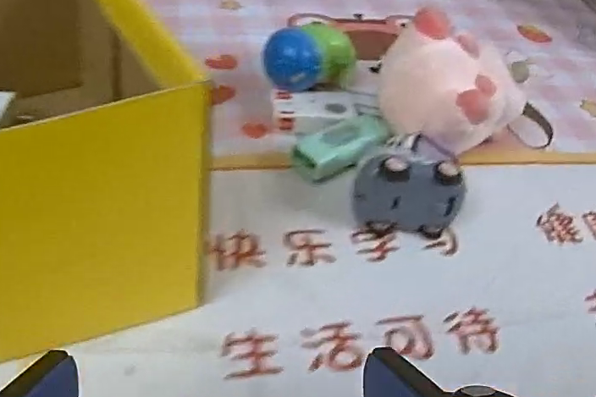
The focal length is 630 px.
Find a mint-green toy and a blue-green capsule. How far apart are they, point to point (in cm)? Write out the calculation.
Mint-green toy: at (339, 146), depth ≈ 35.4 cm
Blue-green capsule: at (305, 52), depth ≈ 38.3 cm
Offset in the image plane ≈ 6.3 cm
Depth offset = 38.3 - 35.4 = 2.9 cm
Distance = √(offset in the image plane² + depth offset²) = √(6.3² + 2.9²) = 6.9 cm
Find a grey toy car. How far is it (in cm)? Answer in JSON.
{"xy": [406, 192], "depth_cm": 31.1}
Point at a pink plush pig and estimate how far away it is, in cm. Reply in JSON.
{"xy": [453, 95], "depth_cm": 33.4}
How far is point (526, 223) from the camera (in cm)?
34.2
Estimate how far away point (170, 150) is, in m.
0.218
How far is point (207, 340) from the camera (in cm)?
27.1
